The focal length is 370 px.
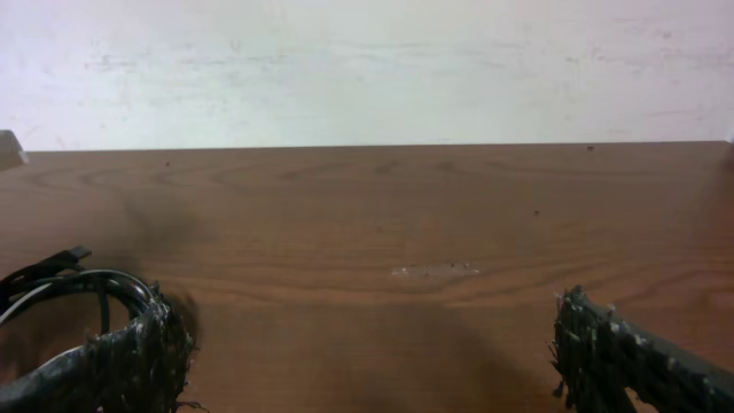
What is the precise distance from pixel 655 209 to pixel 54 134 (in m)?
0.878

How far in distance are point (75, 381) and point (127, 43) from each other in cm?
61.5

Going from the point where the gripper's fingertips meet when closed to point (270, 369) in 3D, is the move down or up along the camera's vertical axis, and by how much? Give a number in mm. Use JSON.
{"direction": "down", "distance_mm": 88}

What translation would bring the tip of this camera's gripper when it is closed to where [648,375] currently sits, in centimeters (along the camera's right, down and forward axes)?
(5.1, -0.4, -2.9)

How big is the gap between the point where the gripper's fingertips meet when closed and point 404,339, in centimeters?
21.2

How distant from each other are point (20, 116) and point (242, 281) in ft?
1.798

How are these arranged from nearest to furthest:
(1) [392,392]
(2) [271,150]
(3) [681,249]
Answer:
(1) [392,392] < (3) [681,249] < (2) [271,150]

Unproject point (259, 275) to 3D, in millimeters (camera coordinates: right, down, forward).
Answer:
(-101, 69, 362)

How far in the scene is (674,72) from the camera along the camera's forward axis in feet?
1.777

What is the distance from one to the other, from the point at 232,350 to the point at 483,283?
0.727 ft

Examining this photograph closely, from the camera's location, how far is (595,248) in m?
0.372

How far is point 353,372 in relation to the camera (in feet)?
0.884

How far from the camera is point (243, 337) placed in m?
0.300

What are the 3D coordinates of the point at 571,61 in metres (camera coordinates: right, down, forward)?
(0.302, -0.208, 0.535)

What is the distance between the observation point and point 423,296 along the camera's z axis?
329 mm

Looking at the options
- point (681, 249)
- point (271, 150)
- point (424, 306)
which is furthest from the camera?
point (271, 150)

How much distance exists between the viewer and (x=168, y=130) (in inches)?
23.60

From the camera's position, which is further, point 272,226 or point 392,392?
point 272,226

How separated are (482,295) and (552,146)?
0.362 meters

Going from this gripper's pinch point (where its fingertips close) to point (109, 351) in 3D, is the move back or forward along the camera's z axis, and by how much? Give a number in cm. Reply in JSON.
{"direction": "back", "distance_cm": 2.3}

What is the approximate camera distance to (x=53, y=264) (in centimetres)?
28.0

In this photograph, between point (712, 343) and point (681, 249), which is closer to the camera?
point (712, 343)

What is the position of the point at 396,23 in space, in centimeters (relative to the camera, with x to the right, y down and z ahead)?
(4.5, -25.0, 51.2)

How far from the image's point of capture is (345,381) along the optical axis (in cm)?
26.4

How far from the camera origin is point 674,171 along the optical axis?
1.628 ft

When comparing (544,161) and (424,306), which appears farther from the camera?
(544,161)

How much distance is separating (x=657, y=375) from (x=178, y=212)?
1.629ft
